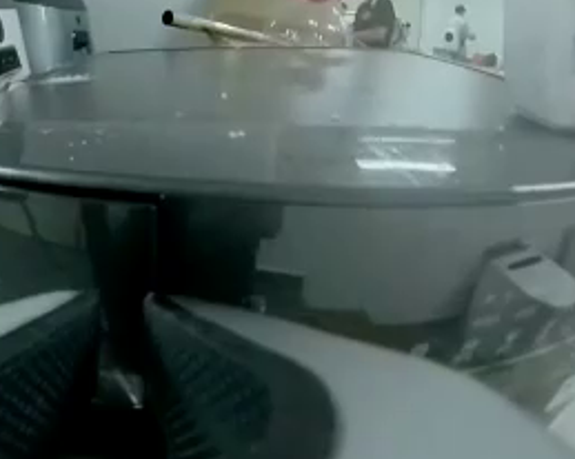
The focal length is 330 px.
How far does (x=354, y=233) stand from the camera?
130mm

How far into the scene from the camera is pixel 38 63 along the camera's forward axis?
0.68 meters

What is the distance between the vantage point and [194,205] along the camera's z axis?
110 millimetres

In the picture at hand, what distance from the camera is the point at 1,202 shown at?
0.291ft

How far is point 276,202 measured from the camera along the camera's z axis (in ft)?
0.39

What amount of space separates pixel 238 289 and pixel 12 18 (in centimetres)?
66.8

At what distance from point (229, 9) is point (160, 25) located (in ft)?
1.15

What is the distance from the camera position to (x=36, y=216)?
0.09m

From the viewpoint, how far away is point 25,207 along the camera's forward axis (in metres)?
0.09

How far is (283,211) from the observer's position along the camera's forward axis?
119mm

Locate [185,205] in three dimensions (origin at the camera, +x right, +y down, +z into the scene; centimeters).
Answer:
(-3.3, -0.7, 10.9)

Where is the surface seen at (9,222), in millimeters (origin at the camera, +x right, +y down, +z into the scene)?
(-94, 3, 92)

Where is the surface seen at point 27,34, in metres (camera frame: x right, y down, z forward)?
(-0.663, -0.512, 0.600)

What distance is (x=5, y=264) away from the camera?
9.7cm
